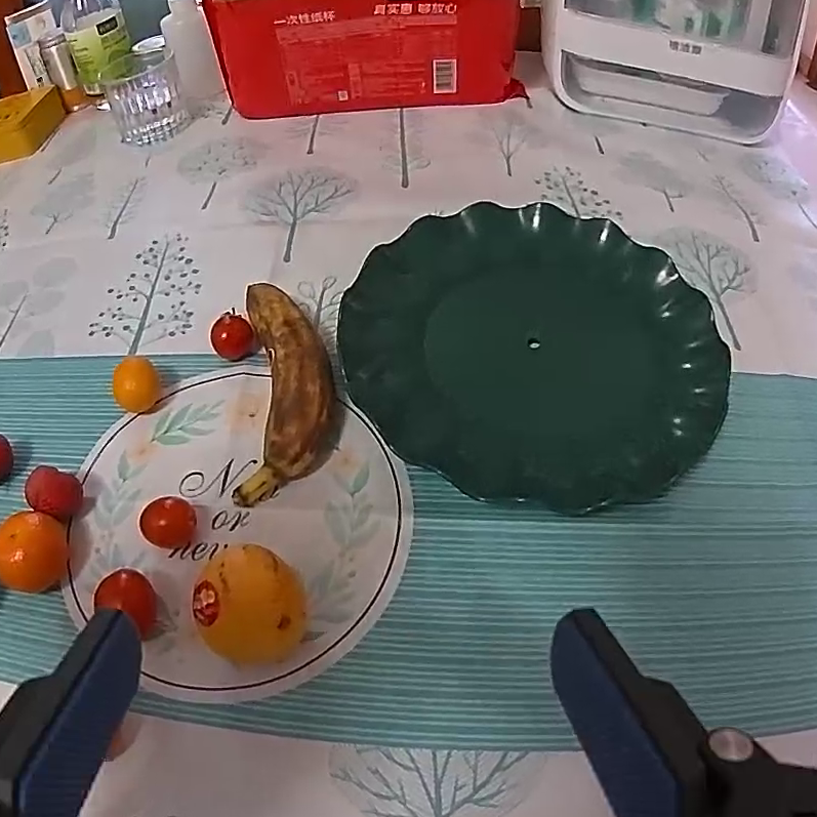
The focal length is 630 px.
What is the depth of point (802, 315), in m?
0.37
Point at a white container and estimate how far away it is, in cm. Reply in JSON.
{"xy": [187, 34], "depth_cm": 55.6}
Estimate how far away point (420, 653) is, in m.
0.29
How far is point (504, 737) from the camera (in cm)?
26.1
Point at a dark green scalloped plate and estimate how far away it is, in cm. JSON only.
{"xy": [528, 354], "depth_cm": 36.6}
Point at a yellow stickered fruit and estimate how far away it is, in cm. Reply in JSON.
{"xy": [249, 608], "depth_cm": 25.8}
